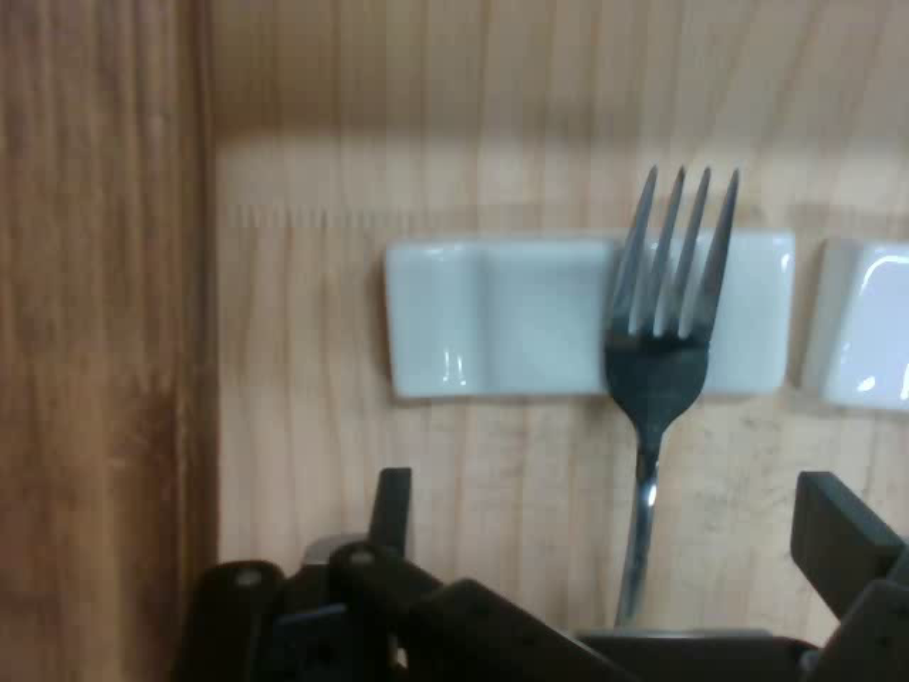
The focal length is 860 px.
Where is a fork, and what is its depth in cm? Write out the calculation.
Position in the image: (655, 365)
Edge pixels: (608, 386), (693, 401)
Span in the image = √((693 - 608)² + (401 - 386)²) = 86 px
Physical span ≈ 2.3 cm
Distance = focal length · physical span / span in the image = 860 · 2.3 / 86 = 23.0 cm
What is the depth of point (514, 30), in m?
0.24
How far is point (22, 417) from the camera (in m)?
0.15
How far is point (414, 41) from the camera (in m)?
0.24
